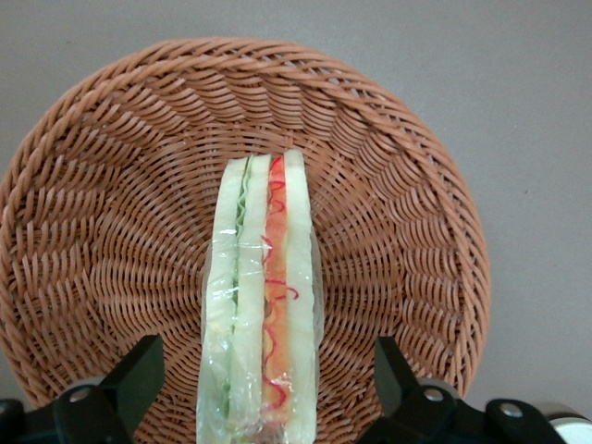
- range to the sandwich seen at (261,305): 15.7 centimeters
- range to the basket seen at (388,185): 21.7 centimeters
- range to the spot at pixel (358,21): 22.7 centimeters
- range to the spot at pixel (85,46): 23.6 centimeters
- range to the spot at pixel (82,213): 23.6 centimeters
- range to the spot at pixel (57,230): 22.6 centimeters
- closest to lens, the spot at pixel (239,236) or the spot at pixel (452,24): The spot at pixel (239,236)
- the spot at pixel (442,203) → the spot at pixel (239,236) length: 10.6 centimeters
